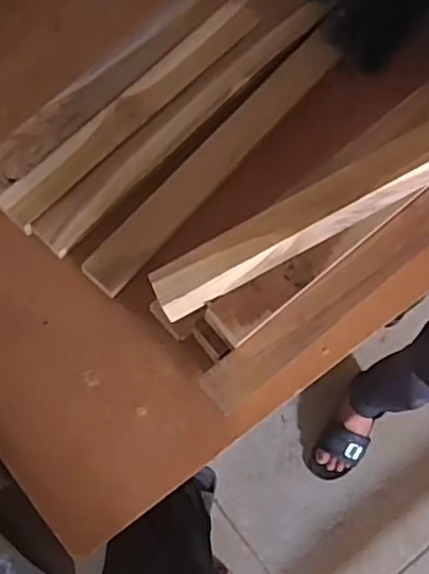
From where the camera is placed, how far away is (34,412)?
58.6 cm

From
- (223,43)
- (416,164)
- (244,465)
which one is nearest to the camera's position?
(416,164)

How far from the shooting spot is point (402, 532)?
4.590 ft

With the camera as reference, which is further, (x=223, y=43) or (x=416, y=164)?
(x=223, y=43)

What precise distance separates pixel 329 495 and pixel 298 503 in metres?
0.07

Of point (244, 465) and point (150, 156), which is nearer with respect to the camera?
point (150, 156)

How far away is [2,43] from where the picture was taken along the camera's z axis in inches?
26.70

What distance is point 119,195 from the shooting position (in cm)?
64.3

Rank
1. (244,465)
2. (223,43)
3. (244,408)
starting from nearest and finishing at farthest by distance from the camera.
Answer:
(244,408) < (223,43) < (244,465)

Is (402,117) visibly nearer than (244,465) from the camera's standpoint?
Yes

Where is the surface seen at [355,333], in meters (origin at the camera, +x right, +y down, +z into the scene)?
(0.147, 0.051, 0.653)

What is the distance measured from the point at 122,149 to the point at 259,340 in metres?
0.25

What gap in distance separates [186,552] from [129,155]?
16.43 inches

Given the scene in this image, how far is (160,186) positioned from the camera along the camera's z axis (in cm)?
65.2

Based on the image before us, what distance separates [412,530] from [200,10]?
121.3 cm

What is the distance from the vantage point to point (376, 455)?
140.7cm

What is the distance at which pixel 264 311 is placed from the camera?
0.52 meters

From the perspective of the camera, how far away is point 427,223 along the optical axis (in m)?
0.58

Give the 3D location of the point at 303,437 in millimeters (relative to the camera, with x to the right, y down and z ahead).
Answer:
(203, 349, 1396)

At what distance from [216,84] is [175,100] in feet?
0.15

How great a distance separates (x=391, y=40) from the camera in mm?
741

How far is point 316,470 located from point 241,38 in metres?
0.99

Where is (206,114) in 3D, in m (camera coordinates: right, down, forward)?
(-0.009, -0.172, 0.665)
